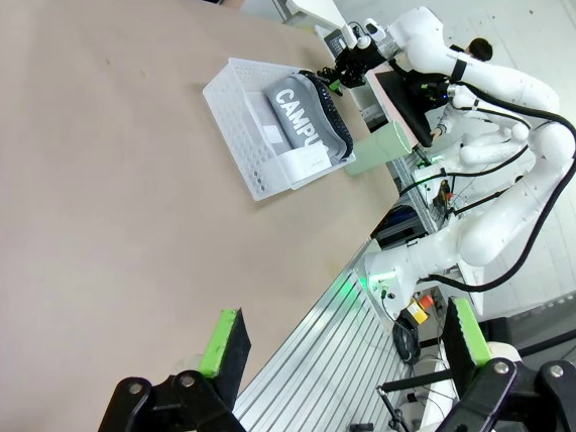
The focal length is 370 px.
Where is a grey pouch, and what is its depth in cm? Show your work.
Pixel: (301, 100)
Edge pixels: (285, 133), (335, 109)
Size in pixels = √((335 − 285)² + (133 − 109)²) = 55 px
Real size ≈ 10.5 cm
Depth = focal length × real size / size in pixels = 370 × 10.5 / 55 = 70.6 cm
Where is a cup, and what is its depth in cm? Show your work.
Pixel: (388, 144)
Edge pixels: (369, 136), (380, 165)
Size in pixels = √((380 − 369)² + (165 − 136)²) = 31 px
Real size ≈ 7.2 cm
Depth = focal length × real size / size in pixels = 370 × 7.2 / 31 = 85.9 cm
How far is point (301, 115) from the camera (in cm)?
69.3
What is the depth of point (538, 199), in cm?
76.2
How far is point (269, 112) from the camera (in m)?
0.680
